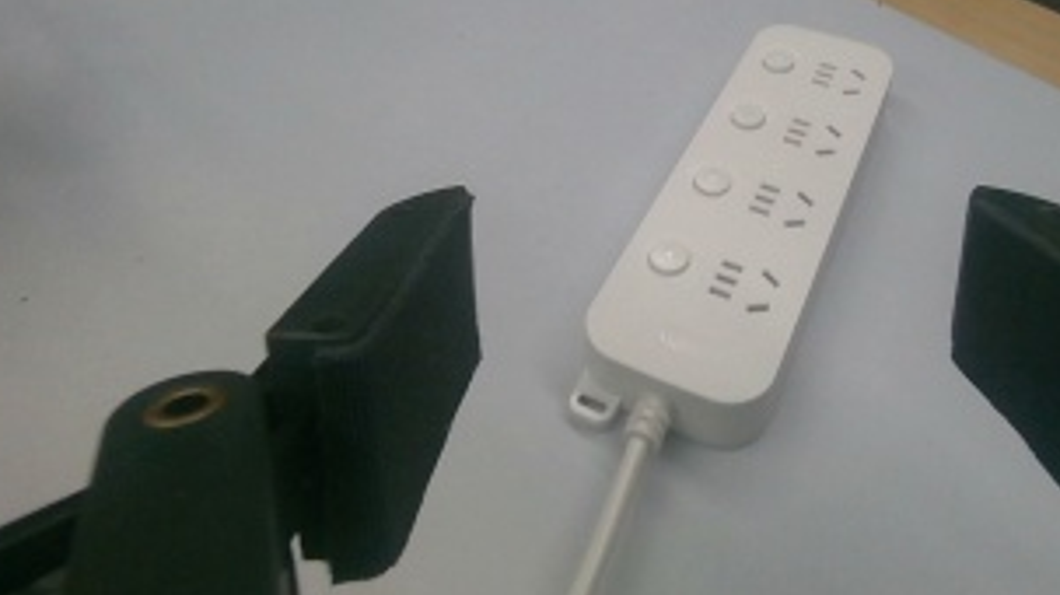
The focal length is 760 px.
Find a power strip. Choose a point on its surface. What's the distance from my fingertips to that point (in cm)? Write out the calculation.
Where the fingertips would meet: at (692, 232), depth ≈ 11.2 cm
Power strip: at (697, 306), depth ≈ 26.2 cm
Forward = object depth - fingertip depth = 26.2 - 11.2 = 15.0 cm
Right of the fingertips ≈ 1.4 cm
Down from the fingertips ≈ 3.4 cm
Straight-line distance = √(forward² + right² + down²) = √(15.0² + 1.4² + 3.4²) = 15.4 cm
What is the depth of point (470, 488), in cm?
25.0
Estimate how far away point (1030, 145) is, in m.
0.363
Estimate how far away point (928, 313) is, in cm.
29.7
